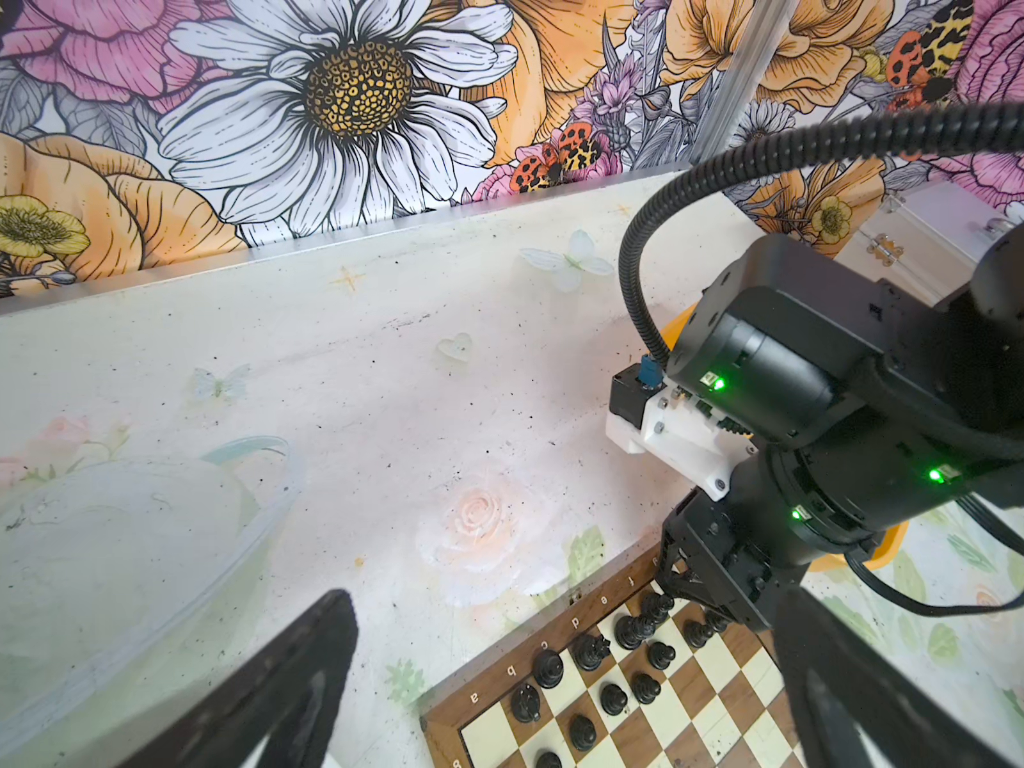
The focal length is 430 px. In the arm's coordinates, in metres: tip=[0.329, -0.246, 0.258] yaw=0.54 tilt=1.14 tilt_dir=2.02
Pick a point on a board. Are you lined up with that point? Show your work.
Board: at (717, 718)
Where the gripper would land, going straight down: (491, 696)
Gap right in the picture ≈ 0.152 m
Gap up in the picture ≈ -0.011 m
Picture right, in the arm's axes = (cos(yaw), sin(yaw)) = (cos(0.54), sin(0.54)) = (0.858, 0.514)
Picture up, in the arm's axes = (-sin(yaw), cos(yaw)) = (-0.514, 0.858)
Move = gap right × picture right + gap up × picture up = 0.152 × (0.858, 0.514) + (-0.011) × (-0.514, 0.858) = (0.136, 0.069) m
Target = tip + move = (0.329, -0.246) + (0.136, 0.069) = (0.465, -0.177) m
Length of the move = √(0.136² + 0.069²) = 0.153 m
Lined up (within 0.02 m)? 0.153 ≥ 0.02, so no
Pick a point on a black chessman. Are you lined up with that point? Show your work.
Black chessman: at (525, 699)
Where the gripper would land, going straight down: (491, 696)
Gap right in the picture ≈ 0.020 m
Gap up in the picture ≈ -0.003 m
Picture right, in the arm's axes = (cos(yaw), sin(yaw)) = (cos(0.54), sin(0.54)) = (0.858, 0.514)
Picture up, in the arm's axes = (-sin(yaw), cos(yaw)) = (-0.514, 0.858)
Move = gap right × picture right + gap up × picture up = 0.020 × (0.858, 0.514) + (-0.003) × (-0.514, 0.858) = (0.019, 0.008) m
Target = tip + move = (0.329, -0.246) + (0.019, 0.008) = (0.348, -0.238) m
Length of the move = √(0.019² + 0.008²) = 0.021 m
Lined up (within 0.02 m)? 0.021 ≥ 0.02, so no
